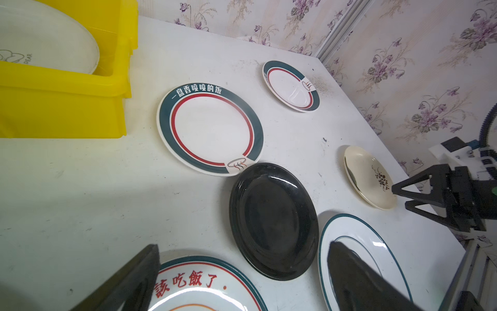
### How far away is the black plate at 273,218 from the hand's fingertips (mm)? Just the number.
181

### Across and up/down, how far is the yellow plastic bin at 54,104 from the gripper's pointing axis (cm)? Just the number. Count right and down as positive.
(-17.8, -5.3)

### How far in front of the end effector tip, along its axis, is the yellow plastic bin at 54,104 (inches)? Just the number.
4.2

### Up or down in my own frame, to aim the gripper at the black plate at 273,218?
down

